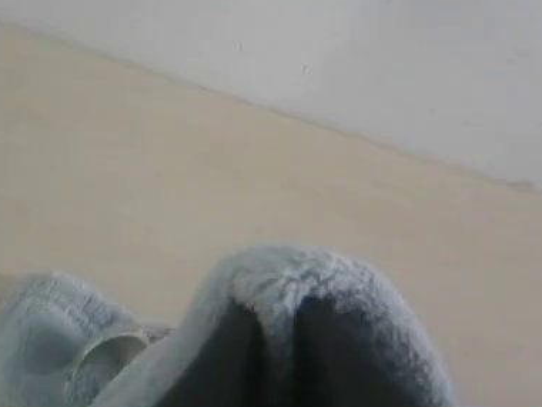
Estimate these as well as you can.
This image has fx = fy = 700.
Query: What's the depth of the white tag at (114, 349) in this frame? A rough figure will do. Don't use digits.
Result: thirty-four centimetres
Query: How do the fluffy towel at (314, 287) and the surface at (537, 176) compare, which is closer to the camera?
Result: the fluffy towel at (314, 287)
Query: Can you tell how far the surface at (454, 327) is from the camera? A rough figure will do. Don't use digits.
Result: forty-six centimetres
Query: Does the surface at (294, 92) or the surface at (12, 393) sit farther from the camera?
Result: the surface at (294, 92)
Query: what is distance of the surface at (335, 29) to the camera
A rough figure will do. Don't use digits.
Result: fifty-six centimetres
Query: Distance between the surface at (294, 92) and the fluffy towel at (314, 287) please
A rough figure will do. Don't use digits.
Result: fifty centimetres
